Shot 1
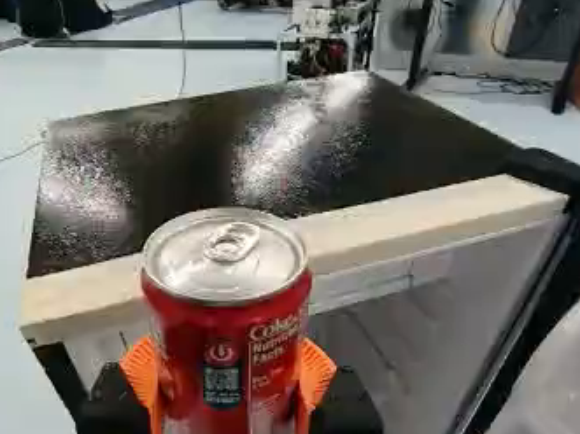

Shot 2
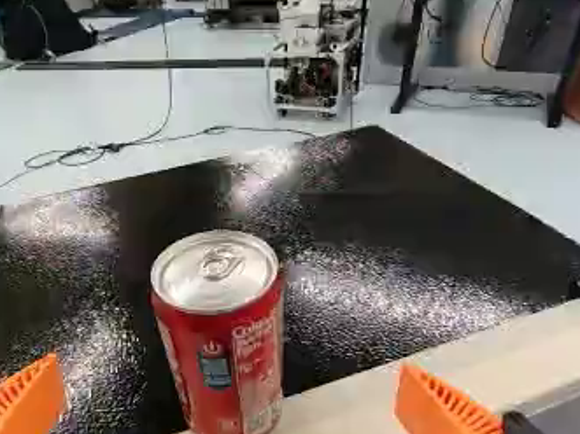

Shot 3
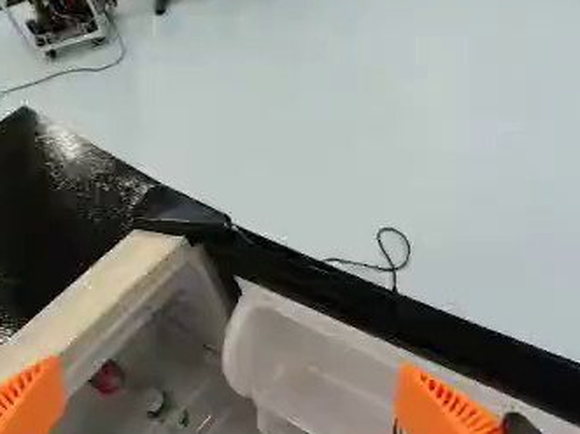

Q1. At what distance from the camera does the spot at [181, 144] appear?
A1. Roughly 1.862 meters.

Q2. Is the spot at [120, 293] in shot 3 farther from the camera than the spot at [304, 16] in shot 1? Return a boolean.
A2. False

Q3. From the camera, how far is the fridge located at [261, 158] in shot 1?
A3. Roughly 0.445 meters.

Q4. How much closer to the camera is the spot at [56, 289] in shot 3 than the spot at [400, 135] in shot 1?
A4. 0.150 meters.

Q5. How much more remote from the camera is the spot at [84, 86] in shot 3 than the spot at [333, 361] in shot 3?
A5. Roughly 1.946 meters.

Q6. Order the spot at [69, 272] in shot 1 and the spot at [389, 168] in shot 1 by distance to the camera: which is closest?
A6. The spot at [69, 272] in shot 1.

